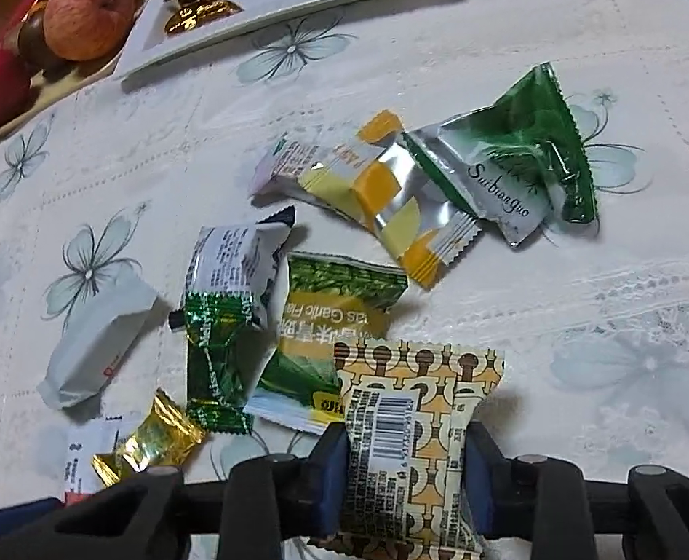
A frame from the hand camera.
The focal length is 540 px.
Question: Is pixel (249, 376) less than 500 mm from the camera?
Answer: yes

Question: What's the additional depth of pixel (338, 84) compared with pixel (585, 293) (mm)? Tell me briefly.
Answer: Roughly 98 mm.

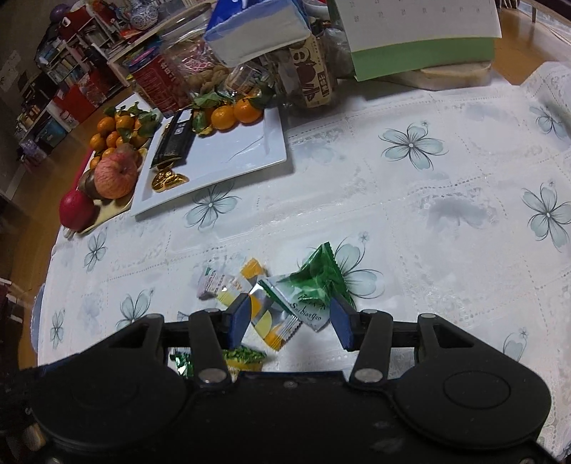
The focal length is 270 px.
Question: Is pixel (75, 276) less than 200 mm from the camera?
Answer: no

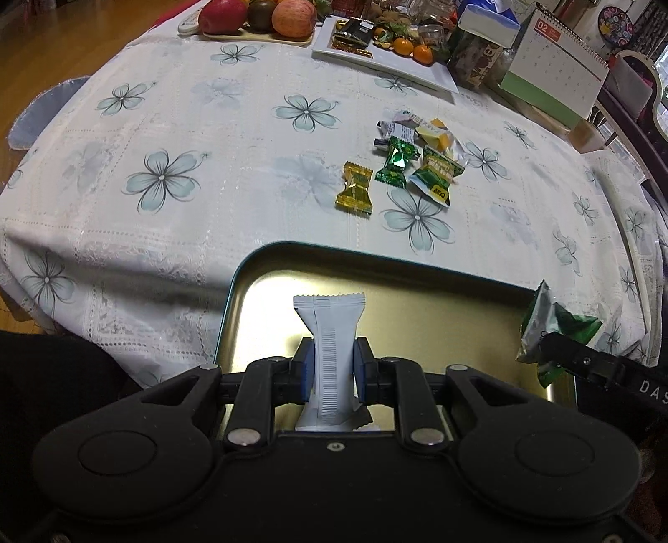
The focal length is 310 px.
Question: Is pixel (129, 239) less than 390 mm from the camera?
Answer: yes

